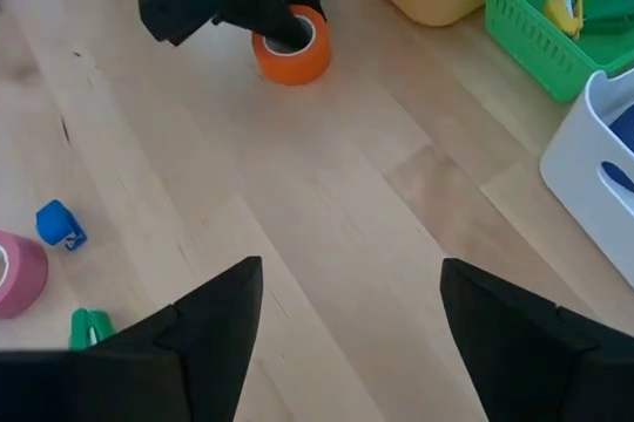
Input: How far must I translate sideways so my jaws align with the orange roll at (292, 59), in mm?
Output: For the orange roll at (292, 59): 32mm left.
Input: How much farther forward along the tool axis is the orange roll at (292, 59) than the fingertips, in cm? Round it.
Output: 22cm ahead.
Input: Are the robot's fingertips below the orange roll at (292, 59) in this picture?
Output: Yes.
